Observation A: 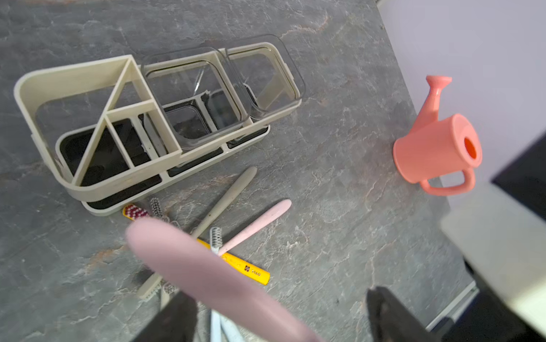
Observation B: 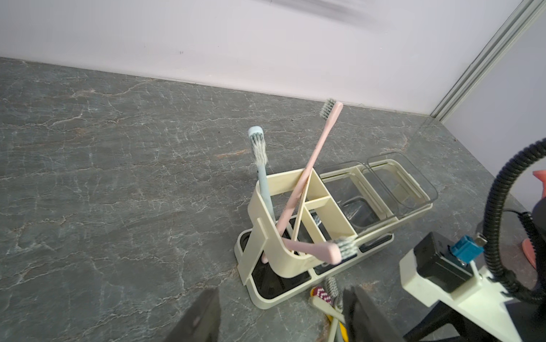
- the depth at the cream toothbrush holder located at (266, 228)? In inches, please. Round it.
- 8in
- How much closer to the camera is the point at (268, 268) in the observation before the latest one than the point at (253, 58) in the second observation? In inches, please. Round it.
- 8in
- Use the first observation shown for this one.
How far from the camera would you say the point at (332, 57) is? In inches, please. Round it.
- 19in
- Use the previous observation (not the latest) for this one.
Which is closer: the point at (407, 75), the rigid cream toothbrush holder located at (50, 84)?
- The rigid cream toothbrush holder located at (50, 84)
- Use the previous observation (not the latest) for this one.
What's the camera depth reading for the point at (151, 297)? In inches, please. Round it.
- 10in
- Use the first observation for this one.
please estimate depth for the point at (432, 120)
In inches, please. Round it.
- 18in
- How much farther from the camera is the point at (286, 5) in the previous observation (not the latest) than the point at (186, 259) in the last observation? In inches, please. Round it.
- 7in
